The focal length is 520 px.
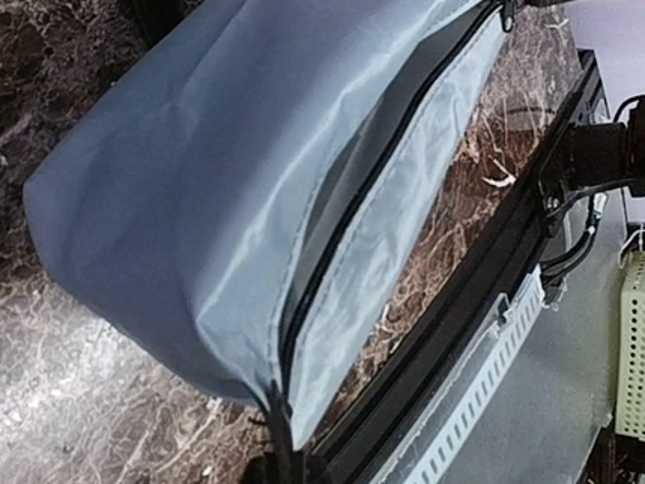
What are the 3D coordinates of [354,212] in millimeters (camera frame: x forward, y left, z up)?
(136, -8, 8)

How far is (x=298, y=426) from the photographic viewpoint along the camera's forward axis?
11.6cm

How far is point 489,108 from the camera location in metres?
0.372

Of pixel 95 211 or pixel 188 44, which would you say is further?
pixel 188 44

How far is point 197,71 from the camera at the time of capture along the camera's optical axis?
14.5 centimetres

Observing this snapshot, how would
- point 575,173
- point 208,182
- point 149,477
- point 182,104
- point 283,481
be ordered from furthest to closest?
point 575,173
point 149,477
point 182,104
point 208,182
point 283,481

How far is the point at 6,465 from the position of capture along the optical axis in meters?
0.151

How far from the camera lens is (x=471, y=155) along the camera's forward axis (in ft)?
1.161

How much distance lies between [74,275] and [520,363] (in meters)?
0.399

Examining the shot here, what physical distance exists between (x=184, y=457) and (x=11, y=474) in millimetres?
75

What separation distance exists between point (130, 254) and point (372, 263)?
0.215 feet

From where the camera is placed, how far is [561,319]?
0.498m

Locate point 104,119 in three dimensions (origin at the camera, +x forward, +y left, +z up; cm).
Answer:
(14.8, 6.8, 3.8)

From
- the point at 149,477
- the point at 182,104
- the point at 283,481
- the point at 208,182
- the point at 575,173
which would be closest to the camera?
the point at 283,481

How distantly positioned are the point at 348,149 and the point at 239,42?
0.162ft

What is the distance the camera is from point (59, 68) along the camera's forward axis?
0.159 meters

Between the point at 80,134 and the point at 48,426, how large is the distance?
0.107m

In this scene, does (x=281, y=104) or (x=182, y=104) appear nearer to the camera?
(x=281, y=104)

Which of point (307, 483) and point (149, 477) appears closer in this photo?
point (307, 483)

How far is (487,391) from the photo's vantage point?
0.389 m

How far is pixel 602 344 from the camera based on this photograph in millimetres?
635

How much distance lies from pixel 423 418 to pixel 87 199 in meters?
0.264

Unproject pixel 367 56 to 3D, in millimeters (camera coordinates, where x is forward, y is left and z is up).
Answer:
(128, -12, 48)
